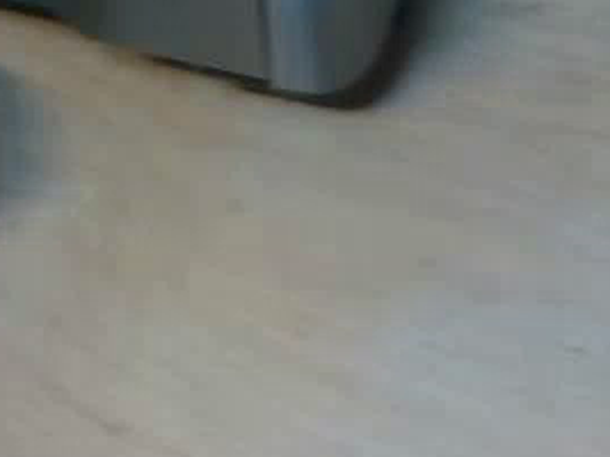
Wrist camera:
Prompt: Can you estimate how far the spot at pixel <158, 55> is from the spot at pixel <78, 433>?
(A) 108mm
(B) 213mm
(C) 421mm
Response: A

Prompt: What distance separates the spot at pixel <78, 433> from the camera?
(A) 354mm
(B) 51mm
(C) 185mm
(D) 97mm
Response: A

Prompt: Estimate how far the spot at pixel <480, 44> lies from the spot at pixel <426, 339> in the physical scene.
(A) 30mm
(B) 50mm
(C) 83mm
Response: C

Prompt: camera to the spot at pixel <421, 170> distance pls
(A) 102mm
(B) 194mm
(C) 368mm
(D) 698mm
Response: C

Prompt: depth from camera for the spot at pixel <158, 55>
(A) 678mm
(B) 390mm
Response: B

